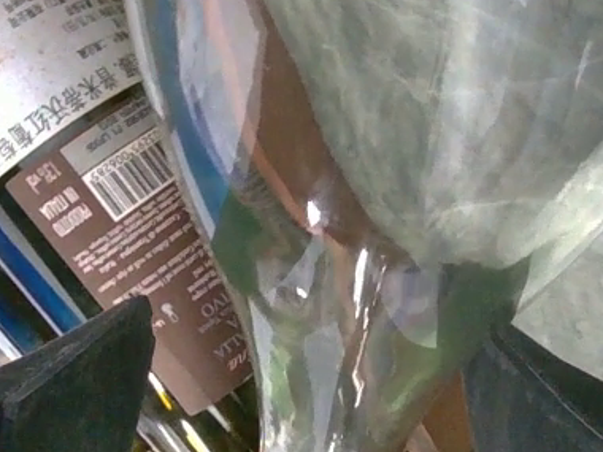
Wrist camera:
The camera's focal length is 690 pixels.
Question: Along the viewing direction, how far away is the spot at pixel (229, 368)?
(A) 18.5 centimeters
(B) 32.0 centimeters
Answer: A

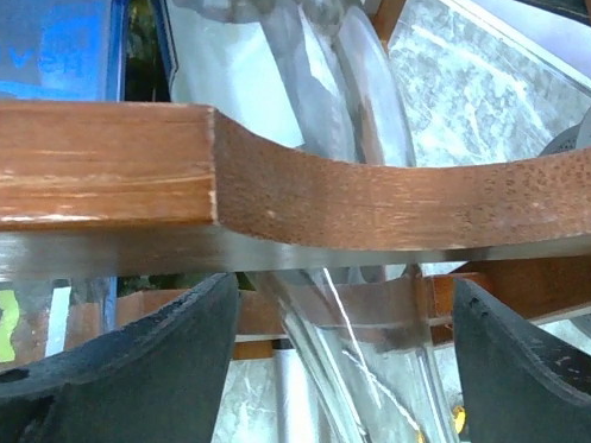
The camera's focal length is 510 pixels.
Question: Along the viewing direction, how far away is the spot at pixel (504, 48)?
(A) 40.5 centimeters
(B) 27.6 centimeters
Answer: A

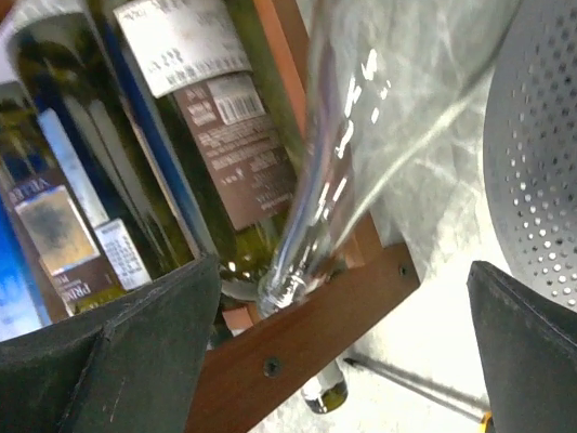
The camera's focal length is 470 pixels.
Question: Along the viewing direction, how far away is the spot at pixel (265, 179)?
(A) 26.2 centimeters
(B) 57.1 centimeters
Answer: A

